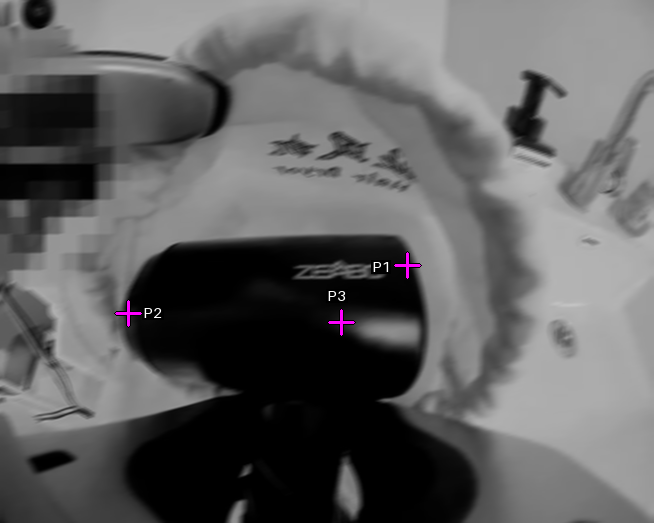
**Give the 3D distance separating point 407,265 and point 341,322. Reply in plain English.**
It comes to 2.9cm.

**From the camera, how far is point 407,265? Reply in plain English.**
It's 7.0cm away.

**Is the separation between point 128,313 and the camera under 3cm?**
no

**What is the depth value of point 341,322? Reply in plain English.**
6.1cm from the camera.

